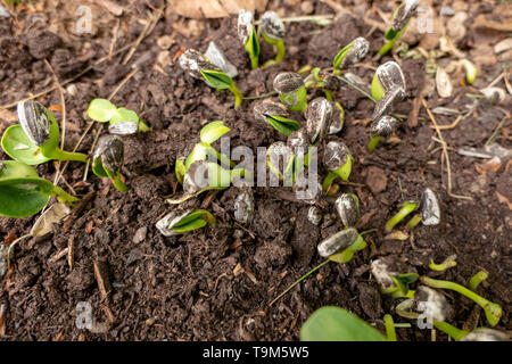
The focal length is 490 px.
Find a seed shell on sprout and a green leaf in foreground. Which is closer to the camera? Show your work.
Seed shell on sprout: pixel (318, 118), depth ≈ 12.3 cm
Green leaf in foreground: pixel (337, 327), depth ≈ 9.9 cm
Depths: 9.9 < 12.3
Closer to the camera: green leaf in foreground
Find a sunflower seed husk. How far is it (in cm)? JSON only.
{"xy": [34, 122], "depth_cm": 11.8}
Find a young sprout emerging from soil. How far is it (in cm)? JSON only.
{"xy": [464, 291], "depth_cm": 12.4}
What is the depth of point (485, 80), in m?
0.165
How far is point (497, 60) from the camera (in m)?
0.169
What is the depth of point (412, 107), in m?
0.156
